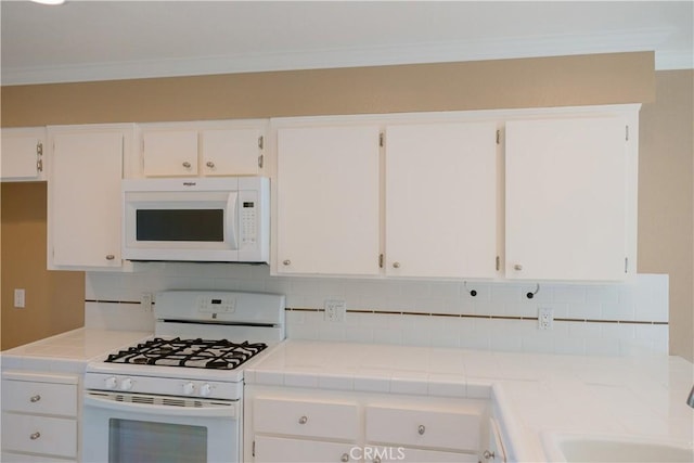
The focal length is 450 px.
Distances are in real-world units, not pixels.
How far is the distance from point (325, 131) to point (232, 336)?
121 cm

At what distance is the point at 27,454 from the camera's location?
83.3 inches

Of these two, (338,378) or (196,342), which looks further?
(196,342)

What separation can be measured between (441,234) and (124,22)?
1.66 meters

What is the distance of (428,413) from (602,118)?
4.79 ft

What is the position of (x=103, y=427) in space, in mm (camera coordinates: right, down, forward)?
(-1078, 869, 2004)

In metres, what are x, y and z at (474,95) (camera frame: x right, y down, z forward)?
(0.59, -0.63, 2.11)

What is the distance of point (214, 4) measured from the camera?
177 centimetres

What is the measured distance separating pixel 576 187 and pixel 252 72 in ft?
5.36

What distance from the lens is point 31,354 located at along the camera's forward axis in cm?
219

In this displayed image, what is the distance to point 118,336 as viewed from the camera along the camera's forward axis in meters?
2.56

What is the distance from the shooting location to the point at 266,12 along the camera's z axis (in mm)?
1821

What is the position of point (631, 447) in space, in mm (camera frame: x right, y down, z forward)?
(811, 615, 1289)

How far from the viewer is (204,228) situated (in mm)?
2229

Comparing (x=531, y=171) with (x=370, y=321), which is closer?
(x=531, y=171)

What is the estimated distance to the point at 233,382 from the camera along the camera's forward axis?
6.21 feet

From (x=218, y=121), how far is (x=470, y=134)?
49.2 inches

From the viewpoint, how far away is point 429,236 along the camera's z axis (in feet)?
6.87

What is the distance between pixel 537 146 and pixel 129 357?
2087mm

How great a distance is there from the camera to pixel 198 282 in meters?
2.60
